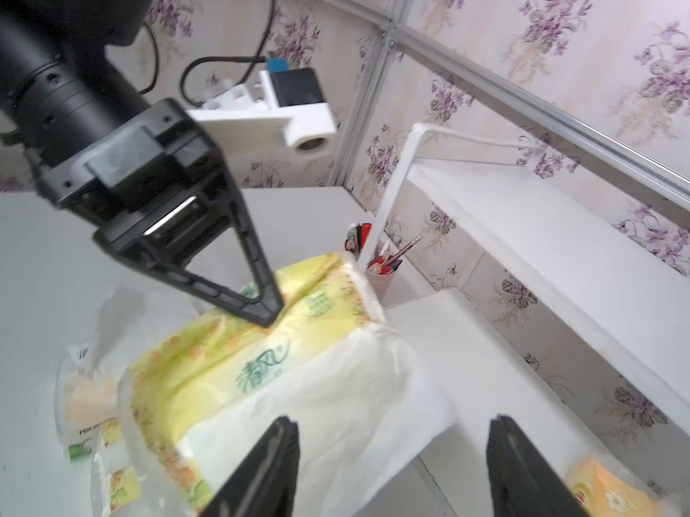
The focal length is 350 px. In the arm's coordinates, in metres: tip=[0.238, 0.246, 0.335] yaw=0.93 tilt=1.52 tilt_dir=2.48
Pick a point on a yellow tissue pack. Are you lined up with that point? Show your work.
Yellow tissue pack: at (225, 356)
Going straight down, the gripper lands at: (389, 434)
Offset right in the image ≈ -0.061 m
Offset up in the image ≈ 0.067 m
Image right, in the arm's axes = (cos(yaw), sin(yaw)) = (cos(0.93), sin(0.93)) = (0.598, 0.802)
Image up, in the arm's axes = (-sin(yaw), cos(yaw)) = (-0.802, 0.598)
Move = offset right × image right + offset up × image up = -0.061 × (0.598, 0.802) + 0.067 × (-0.802, 0.598) = (-0.090, -0.009) m
New position = tip + move = (0.238, 0.246) + (-0.090, -0.009) = (0.148, 0.237) m
Distance to move = √((-0.090)² + (-0.009)²) = 0.090 m
Lined up (within 0.02 m)? 0.090 ≥ 0.02, so no
